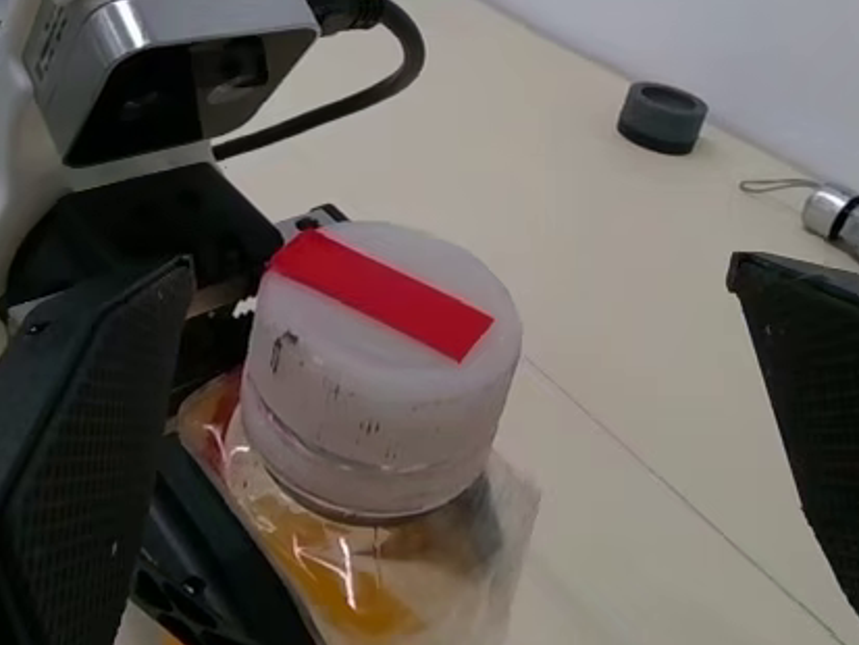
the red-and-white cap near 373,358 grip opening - 0.036 meters
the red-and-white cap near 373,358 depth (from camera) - 0.105 meters
